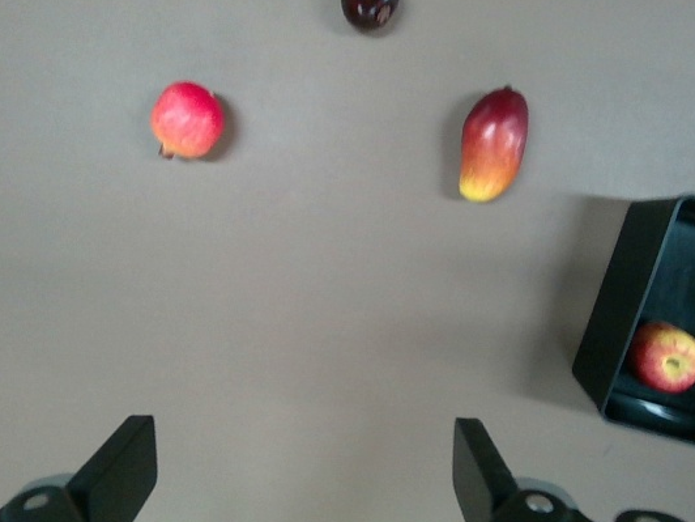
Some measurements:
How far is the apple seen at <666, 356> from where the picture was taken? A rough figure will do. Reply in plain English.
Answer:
From where the picture was taken, the apple seen at <666, 356> is about 21 in away.
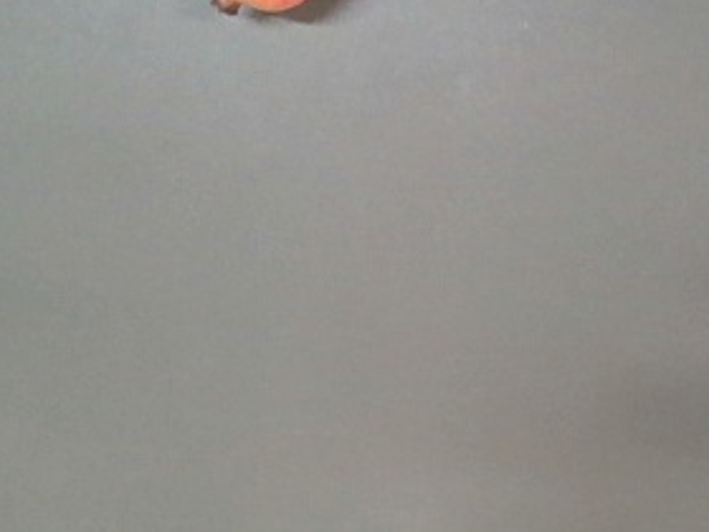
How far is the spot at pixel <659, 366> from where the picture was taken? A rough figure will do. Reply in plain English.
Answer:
From where the picture was taken, the spot at pixel <659, 366> is about 24 in away.
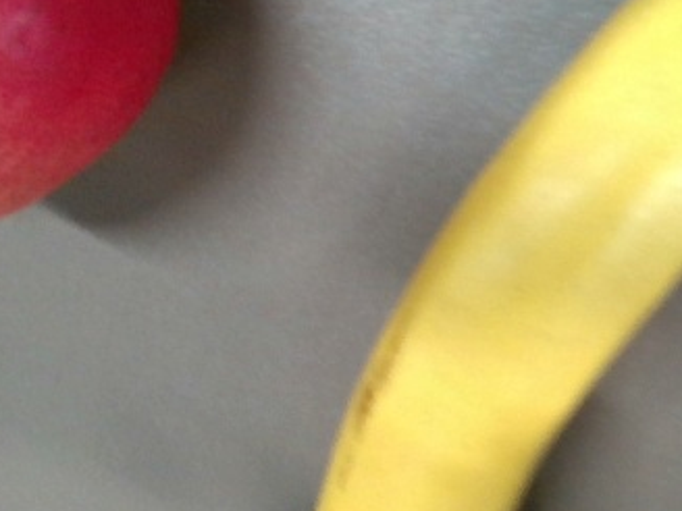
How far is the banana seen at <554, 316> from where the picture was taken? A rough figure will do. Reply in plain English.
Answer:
From where the picture was taken, the banana seen at <554, 316> is about 5 in away.
